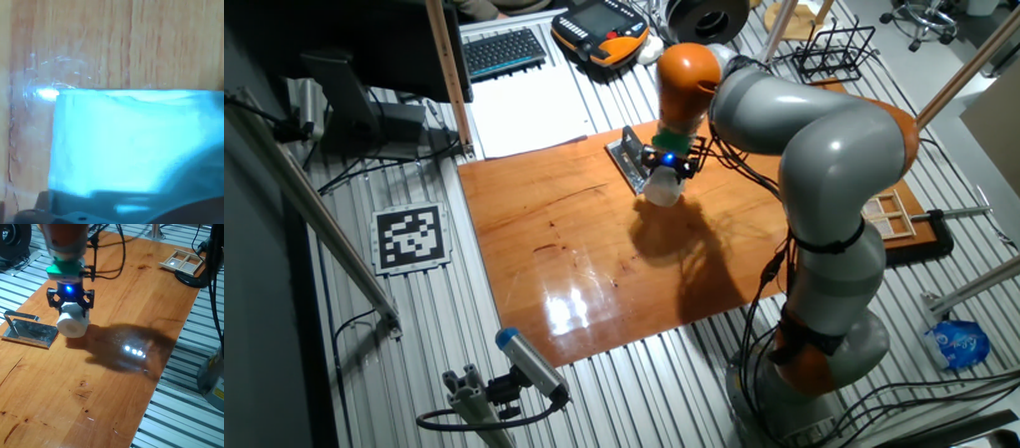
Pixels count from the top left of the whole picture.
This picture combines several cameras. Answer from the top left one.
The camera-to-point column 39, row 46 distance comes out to 262mm.
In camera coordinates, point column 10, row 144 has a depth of 266mm.
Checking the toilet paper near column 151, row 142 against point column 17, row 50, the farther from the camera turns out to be point column 17, row 50.
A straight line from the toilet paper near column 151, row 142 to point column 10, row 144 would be 112mm long.
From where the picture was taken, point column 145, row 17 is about 258mm away.
